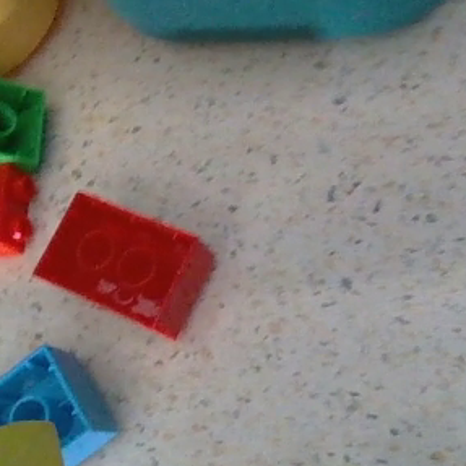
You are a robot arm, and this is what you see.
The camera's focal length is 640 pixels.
Of the light-blue two-by-two lego brick near <46, 385> or the red lego near <137, 267>, which would a left-moving sweep hit last?
Answer:
the light-blue two-by-two lego brick
Which way, left or right in the image, would the light-blue two-by-two lego brick near <46, 385> be shoved if the red lego near <137, 267> were pushed straight into it?
Answer:
left
Plotting raw top-origin pixel (x, y) centers on a standard y-up chart, which point sits nearer the chart's top, the red lego near <137, 267> or the light-blue two-by-two lego brick near <46, 385>?
Answer:
the light-blue two-by-two lego brick
If a scanner read this picture from top to bottom, which of the light-blue two-by-two lego brick near <46, 385> or the red lego near <137, 267> would get scanned last?
Answer:
the light-blue two-by-two lego brick
